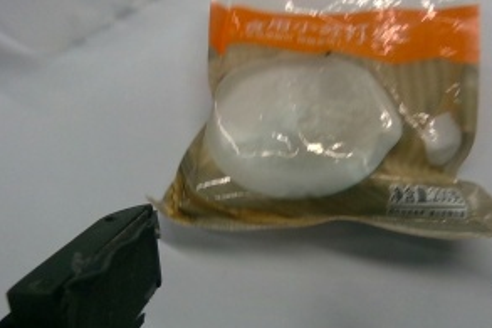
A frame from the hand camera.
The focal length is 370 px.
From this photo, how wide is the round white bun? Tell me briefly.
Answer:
Roughly 8.8cm.
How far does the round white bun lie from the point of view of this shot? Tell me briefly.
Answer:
Roughly 16.0cm from the viewpoint.
